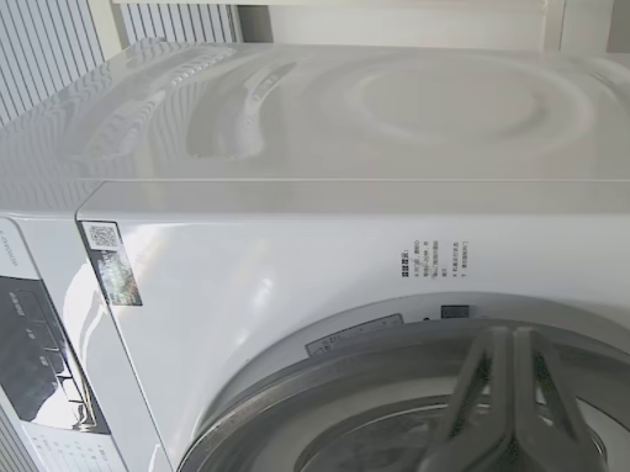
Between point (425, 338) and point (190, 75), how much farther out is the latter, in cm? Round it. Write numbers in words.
thirty-three centimetres

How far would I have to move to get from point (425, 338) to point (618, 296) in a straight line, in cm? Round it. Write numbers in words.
fifteen centimetres

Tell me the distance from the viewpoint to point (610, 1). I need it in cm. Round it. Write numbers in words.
one hundred twenty-one centimetres

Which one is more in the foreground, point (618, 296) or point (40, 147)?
point (618, 296)

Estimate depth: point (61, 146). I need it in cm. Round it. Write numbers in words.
fifty-seven centimetres

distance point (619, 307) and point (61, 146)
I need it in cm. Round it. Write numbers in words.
forty-seven centimetres

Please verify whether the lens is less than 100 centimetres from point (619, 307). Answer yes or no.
yes

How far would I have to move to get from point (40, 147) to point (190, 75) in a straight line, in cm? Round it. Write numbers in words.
twenty-two centimetres

